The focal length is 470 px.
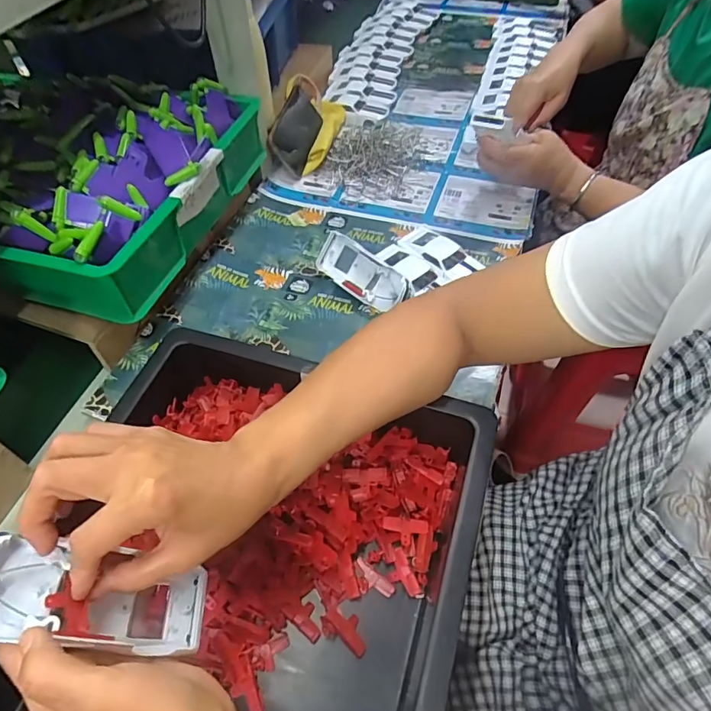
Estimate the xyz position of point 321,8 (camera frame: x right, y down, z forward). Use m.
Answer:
(-0.085, -0.831, 1.173)

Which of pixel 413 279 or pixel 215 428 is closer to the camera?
pixel 215 428

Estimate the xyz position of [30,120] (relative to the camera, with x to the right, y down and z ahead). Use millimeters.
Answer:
(-387, -278, 550)

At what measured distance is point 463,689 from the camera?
439 mm

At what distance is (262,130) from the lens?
0.69 m

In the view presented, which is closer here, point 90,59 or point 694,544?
point 694,544

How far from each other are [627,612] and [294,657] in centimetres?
24.1

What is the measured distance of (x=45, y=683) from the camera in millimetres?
198

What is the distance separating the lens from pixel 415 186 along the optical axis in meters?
0.76

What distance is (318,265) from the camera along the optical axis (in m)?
0.64

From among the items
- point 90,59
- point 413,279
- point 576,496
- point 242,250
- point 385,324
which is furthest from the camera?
point 90,59

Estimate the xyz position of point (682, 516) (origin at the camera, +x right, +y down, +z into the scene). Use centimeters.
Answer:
(17.9, 8.9, 26.9)

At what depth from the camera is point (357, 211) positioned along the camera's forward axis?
0.72 metres

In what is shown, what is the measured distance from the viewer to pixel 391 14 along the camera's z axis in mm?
1099

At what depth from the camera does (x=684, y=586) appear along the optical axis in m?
0.21

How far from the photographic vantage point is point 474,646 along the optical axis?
445mm

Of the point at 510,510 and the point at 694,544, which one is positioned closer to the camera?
the point at 694,544

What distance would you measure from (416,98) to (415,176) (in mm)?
261

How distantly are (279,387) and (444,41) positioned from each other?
0.98m

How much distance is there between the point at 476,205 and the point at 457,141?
0.18 m

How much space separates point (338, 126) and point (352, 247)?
359 mm

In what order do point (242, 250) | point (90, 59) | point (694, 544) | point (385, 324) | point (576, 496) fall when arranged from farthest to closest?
point (90, 59)
point (242, 250)
point (576, 496)
point (385, 324)
point (694, 544)

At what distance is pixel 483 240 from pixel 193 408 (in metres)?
0.46
